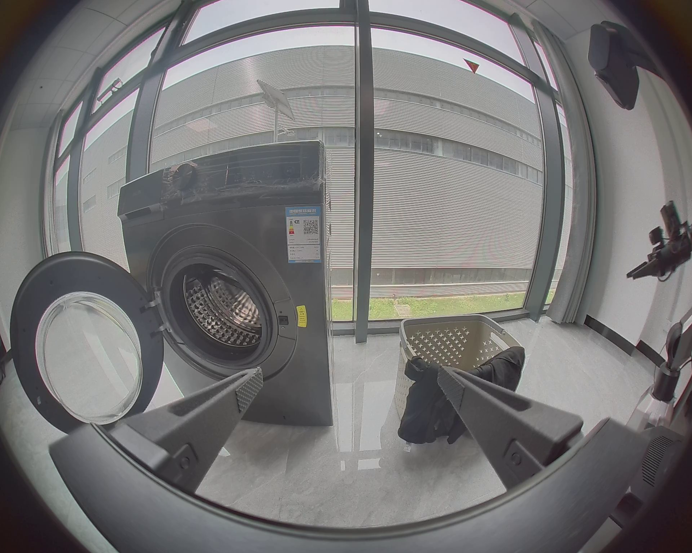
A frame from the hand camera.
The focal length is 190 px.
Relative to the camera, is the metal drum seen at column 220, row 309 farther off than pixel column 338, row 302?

no

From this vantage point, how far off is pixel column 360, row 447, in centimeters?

approx. 48.5 cm

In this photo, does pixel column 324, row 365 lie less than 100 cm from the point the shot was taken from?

yes

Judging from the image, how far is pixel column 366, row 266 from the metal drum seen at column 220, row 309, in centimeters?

approx. 64.6 cm

